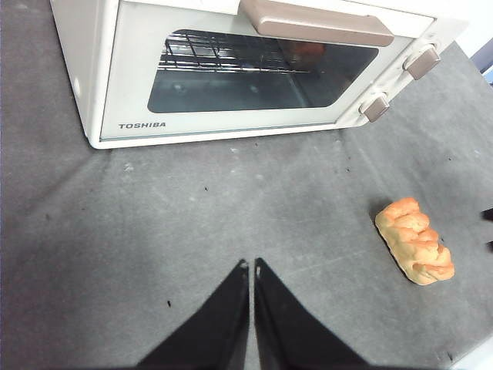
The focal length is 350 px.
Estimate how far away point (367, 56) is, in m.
0.36
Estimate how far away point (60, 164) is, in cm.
31.8
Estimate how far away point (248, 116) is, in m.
0.36
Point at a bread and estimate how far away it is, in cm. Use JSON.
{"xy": [414, 240], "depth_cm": 41.2}
